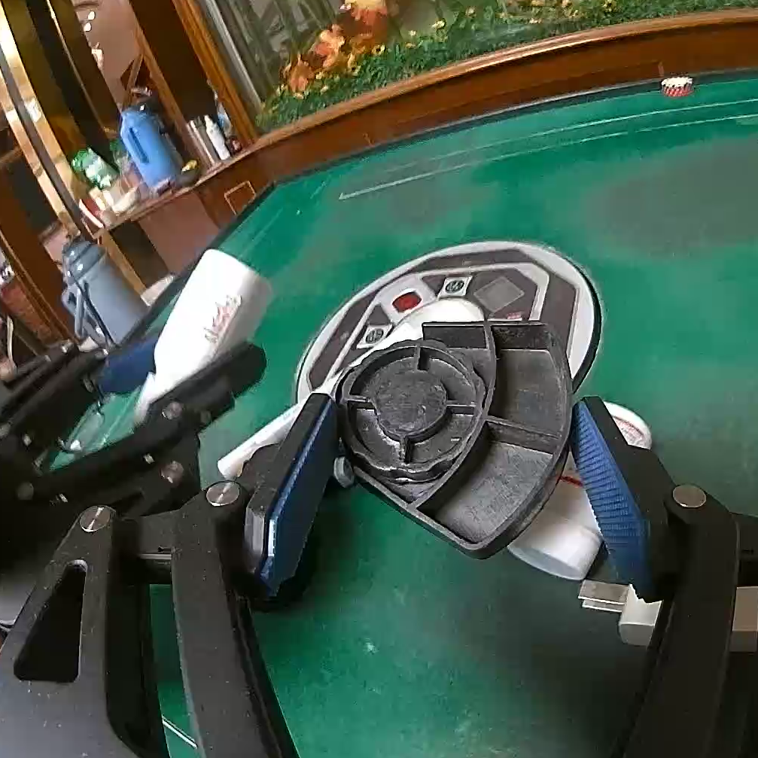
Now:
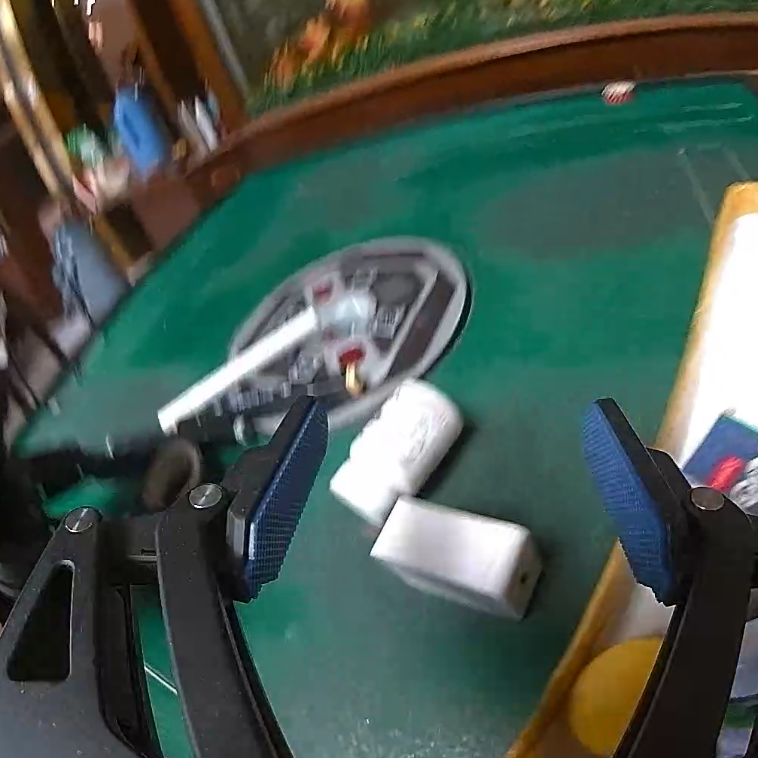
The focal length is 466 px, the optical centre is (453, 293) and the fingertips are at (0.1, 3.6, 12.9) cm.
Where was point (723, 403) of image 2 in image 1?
out of view
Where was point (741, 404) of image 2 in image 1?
out of view
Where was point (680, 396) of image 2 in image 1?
out of view
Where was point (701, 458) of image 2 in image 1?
out of view
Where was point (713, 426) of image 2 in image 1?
out of view
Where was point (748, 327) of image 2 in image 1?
out of view
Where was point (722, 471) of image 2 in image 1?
out of view
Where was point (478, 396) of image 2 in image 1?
[648, 400]
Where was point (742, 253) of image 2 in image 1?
out of view
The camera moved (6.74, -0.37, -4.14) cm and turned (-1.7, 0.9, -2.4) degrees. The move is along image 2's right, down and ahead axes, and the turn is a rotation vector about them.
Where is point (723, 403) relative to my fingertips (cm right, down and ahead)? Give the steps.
Same point in image 1: out of view, so can't triangulate
Depth by eye ≈ 13.7 cm
Right of the camera ≈ 9.3 cm
Down from the camera ≈ 3.8 cm
From the fingertips = (right, down, depth) - fingertips = (9.3, 3.8, 13.7) - (0.1, 3.6, 12.9) = (9.2, 0.2, 0.8) cm
Between the fingers? no
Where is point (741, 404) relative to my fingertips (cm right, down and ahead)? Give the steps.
Same point in image 1: out of view, so can't triangulate
Depth by eye ≈ 13.3 cm
Right of the camera ≈ 9.8 cm
Down from the camera ≈ 3.8 cm
From the fingertips = (right, down, depth) - fingertips = (9.8, 3.8, 13.3) - (0.1, 3.6, 12.9) = (9.7, 0.2, 0.4) cm
Between the fingers? no
